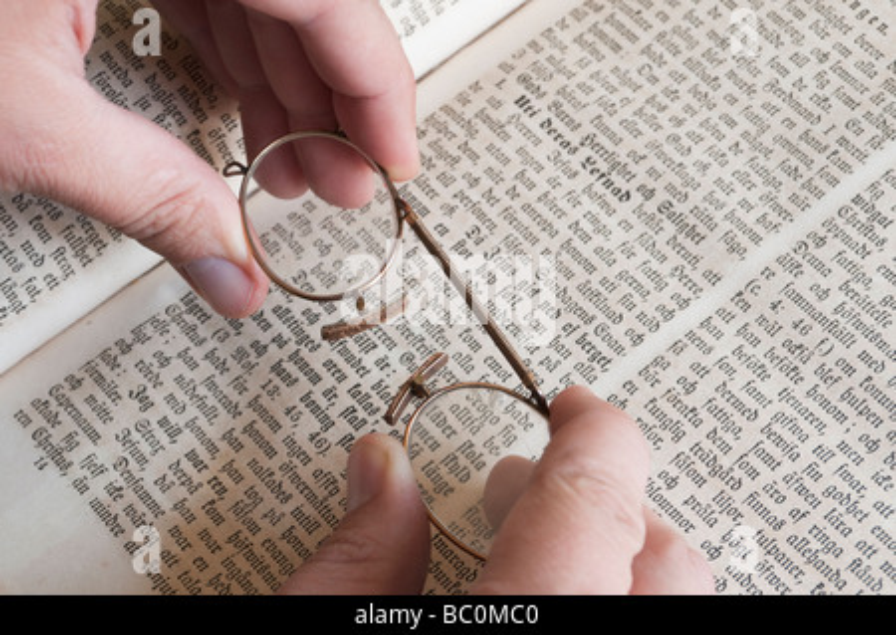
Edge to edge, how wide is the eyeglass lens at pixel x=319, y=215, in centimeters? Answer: 3.9
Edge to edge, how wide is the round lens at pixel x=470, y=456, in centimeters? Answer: 3.6
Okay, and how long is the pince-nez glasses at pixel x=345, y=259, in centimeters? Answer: 10.5
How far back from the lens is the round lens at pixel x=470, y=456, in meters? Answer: 0.321
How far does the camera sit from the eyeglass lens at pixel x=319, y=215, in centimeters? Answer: 34.5
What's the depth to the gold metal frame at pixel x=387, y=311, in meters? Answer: 0.334
